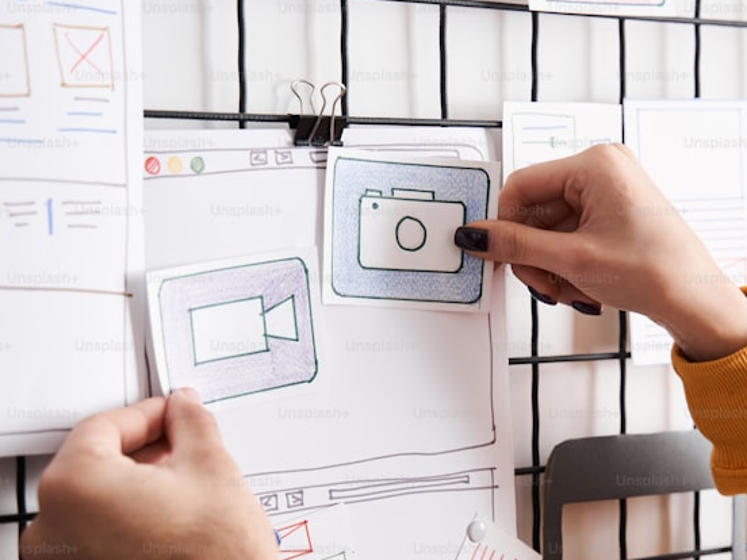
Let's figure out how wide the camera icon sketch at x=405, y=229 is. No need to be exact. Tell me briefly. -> Best guess: 8 cm.
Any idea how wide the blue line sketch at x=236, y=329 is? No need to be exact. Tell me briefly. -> 7 cm
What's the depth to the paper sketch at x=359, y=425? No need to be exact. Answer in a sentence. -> It's roughly 65 cm from the lens.
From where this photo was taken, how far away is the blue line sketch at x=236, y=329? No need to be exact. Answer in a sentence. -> The blue line sketch at x=236, y=329 sits about 62 cm away.
